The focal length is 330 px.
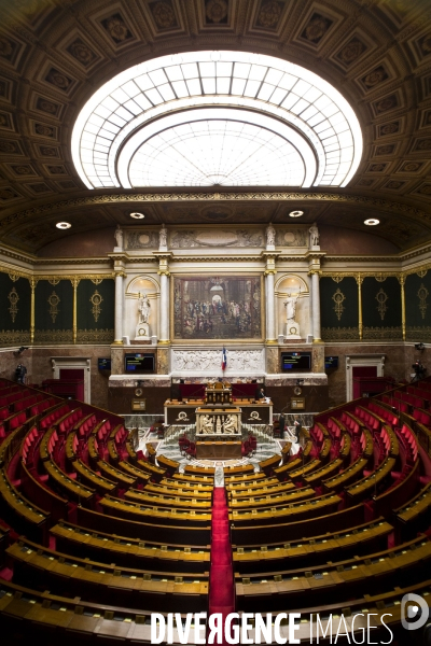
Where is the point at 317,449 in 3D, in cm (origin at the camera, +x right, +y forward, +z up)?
(310, 1004, -386)

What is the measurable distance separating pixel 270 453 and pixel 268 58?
12.1 meters

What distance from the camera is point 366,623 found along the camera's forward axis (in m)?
2.78

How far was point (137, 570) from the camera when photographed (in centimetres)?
366

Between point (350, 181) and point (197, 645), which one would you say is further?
point (350, 181)

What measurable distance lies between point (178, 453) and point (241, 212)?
11.5m

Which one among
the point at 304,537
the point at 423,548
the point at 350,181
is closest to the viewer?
the point at 423,548

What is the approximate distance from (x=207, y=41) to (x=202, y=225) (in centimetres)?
1018

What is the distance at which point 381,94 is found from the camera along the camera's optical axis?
8.59 metres

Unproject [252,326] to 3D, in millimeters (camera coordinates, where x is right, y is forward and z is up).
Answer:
(1995, 17672, -202)

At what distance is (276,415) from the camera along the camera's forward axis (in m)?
16.3

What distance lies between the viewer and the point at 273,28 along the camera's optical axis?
7223mm

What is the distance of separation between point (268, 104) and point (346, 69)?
3258 millimetres

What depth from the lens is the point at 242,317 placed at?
17.7m

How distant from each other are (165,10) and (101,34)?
1.52m

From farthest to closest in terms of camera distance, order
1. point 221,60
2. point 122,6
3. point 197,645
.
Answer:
point 221,60
point 122,6
point 197,645

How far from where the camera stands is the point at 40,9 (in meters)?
6.29

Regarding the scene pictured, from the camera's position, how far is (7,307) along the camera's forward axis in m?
16.2

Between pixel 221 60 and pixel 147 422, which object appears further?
pixel 147 422

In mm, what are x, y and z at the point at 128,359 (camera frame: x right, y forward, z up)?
(-4474, 16984, -1862)

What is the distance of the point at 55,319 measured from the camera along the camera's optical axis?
59.6 ft

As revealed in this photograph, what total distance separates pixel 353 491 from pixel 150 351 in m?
13.0

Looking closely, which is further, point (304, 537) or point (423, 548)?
point (304, 537)
